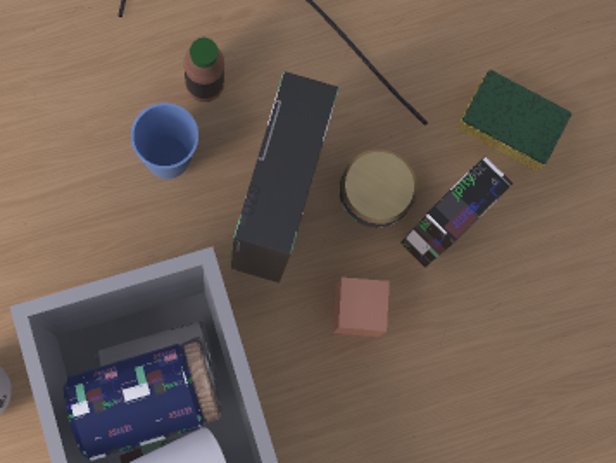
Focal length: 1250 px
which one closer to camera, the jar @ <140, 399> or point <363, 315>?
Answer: That's the jar @ <140, 399>.
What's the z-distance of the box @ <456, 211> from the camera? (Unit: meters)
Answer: 1.25 meters or so.
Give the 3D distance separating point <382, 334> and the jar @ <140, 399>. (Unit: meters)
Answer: Estimated: 0.32 meters.
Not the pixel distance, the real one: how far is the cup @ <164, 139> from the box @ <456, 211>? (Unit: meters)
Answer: About 0.37 meters apart.
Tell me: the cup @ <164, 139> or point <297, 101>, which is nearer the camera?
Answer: It's point <297, 101>.
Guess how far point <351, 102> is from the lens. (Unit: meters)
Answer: About 1.45 meters from the camera.
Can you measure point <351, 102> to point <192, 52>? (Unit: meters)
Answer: Roughly 0.22 meters in a straight line.
